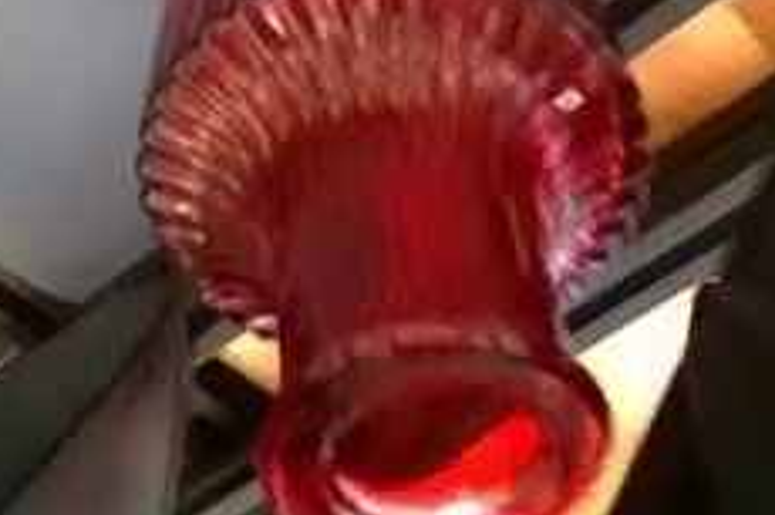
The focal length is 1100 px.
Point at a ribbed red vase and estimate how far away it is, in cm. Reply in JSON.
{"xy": [389, 190], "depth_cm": 10.8}
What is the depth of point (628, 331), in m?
0.241
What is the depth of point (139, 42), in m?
0.210
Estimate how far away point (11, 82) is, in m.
0.214
